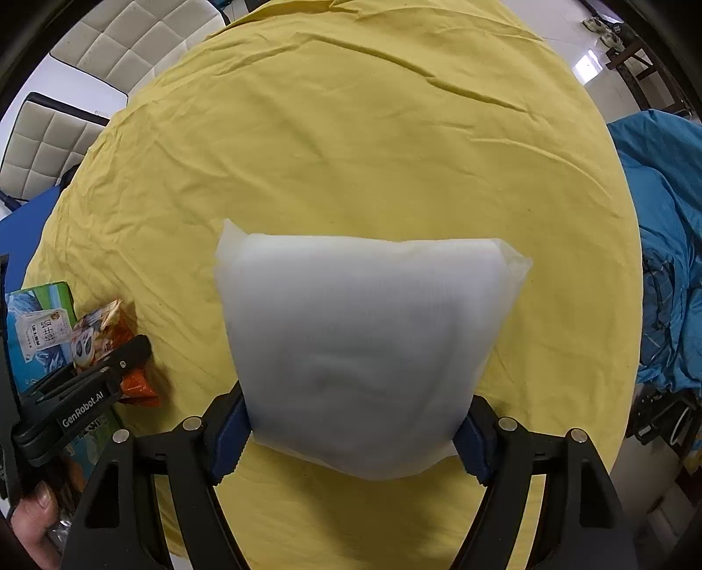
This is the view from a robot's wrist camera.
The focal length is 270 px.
Question: farther from camera: the point at (564, 395) than the point at (261, 301)? Yes or no?
Answer: Yes.

Question: What is the distance between the camera and the point at (324, 162)? Use m.
Answer: Approx. 0.111 meters.

Question: What's the distance from my viewpoint to the point at (228, 435)? Use m.
Answer: Approx. 0.072 meters.

Question: What's the straight distance from the point at (273, 386) over to the point at (564, 395)? Use m.
Answer: Approx. 0.148 meters.

Question: How far does the camera sit from the point at (273, 386)? Use m.
Answer: Approx. 0.086 meters.

Question: For this image, is the point at (363, 410) less than 0.036 meters away from the camera? Yes or no?
Answer: No.

Question: What's the range from the camera to the point at (468, 193)? Use m.
Answer: Approx. 0.099 meters.

